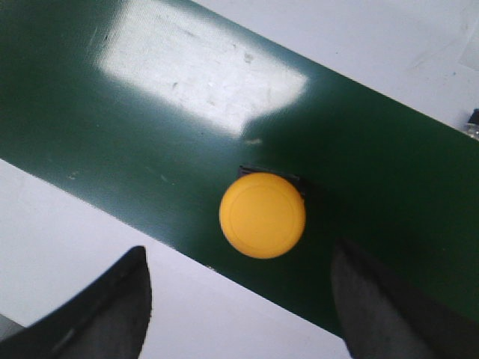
1. In tool terms, how much left/right and up/down until the tool tip points at the yellow button located at (x=262, y=209)?
Right: 0.7 cm; up: 0.5 cm
2. Guess how far the yellow button located at (x=262, y=209) is from the lens.
14.6 cm
